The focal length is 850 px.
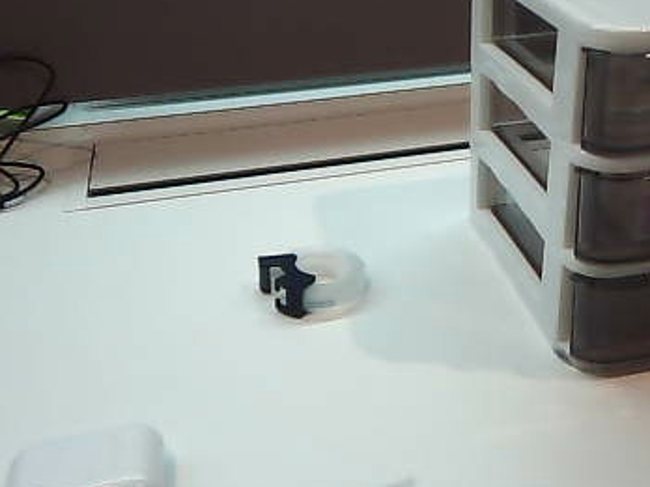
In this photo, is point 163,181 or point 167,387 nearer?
point 167,387

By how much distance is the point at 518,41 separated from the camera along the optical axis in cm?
39.1

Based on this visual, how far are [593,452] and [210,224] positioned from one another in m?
0.268

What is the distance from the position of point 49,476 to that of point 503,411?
174mm

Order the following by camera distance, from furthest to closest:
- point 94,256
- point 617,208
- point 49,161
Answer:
point 49,161
point 94,256
point 617,208

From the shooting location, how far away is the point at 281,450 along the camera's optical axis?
1.126ft

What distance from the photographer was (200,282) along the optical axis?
1.497ft

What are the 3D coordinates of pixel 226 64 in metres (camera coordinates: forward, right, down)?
(0.678, -0.077, -0.142)

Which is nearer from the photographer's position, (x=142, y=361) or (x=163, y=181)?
(x=142, y=361)

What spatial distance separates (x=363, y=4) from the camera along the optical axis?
66.1cm

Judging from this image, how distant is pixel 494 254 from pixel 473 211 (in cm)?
3.7

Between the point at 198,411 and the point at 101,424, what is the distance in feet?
0.127

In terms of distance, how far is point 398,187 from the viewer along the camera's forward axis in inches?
21.23

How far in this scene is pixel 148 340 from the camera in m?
0.413

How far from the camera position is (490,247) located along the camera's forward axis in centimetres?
46.4

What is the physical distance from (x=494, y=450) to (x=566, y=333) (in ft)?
0.228

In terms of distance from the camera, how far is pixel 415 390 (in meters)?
0.368

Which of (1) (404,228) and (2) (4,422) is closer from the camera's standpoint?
(2) (4,422)

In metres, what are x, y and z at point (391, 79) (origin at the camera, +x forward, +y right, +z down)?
(0.711, 0.056, -0.140)

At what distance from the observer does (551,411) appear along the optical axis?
350mm

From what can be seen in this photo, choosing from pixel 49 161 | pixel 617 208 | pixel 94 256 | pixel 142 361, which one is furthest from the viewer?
pixel 49 161

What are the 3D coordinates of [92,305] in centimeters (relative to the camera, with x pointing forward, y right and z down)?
(44.5, -11.6, 3.0)

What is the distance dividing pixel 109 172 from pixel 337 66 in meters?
0.206
